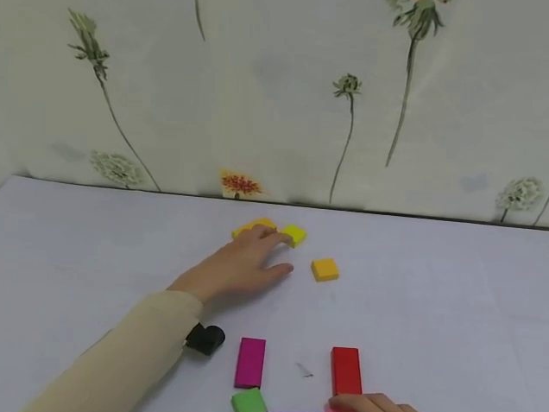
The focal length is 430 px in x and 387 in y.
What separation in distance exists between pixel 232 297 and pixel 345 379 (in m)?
0.17

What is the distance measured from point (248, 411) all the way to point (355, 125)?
1.312ft

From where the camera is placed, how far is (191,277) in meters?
0.47

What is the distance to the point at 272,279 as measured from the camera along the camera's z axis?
0.53 metres

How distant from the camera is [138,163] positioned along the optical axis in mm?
622

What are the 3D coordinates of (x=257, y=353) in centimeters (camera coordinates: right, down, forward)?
(-2.0, 18.6, 47.3)

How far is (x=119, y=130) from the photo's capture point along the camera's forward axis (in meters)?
0.57

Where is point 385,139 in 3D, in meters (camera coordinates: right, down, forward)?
(0.144, -0.095, 0.567)

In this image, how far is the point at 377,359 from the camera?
49.7 centimetres

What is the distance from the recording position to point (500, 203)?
66.9 centimetres

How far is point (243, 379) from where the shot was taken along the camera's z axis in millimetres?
451

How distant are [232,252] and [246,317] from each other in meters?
0.09

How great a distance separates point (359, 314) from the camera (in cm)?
53.3

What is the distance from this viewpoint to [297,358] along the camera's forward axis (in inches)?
18.85

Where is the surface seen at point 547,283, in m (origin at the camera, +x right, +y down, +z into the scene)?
(0.383, 0.122, 0.593)
